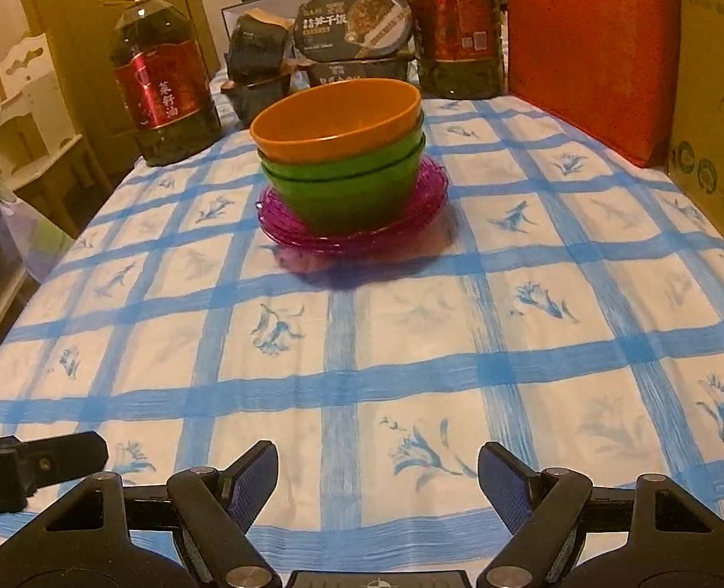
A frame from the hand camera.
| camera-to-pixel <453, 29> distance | 64.2 cm |
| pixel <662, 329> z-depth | 29.7 cm |
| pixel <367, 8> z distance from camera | 64.5 cm |
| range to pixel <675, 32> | 36.0 cm |
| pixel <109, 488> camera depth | 7.3 cm |
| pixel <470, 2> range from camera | 60.2 cm |
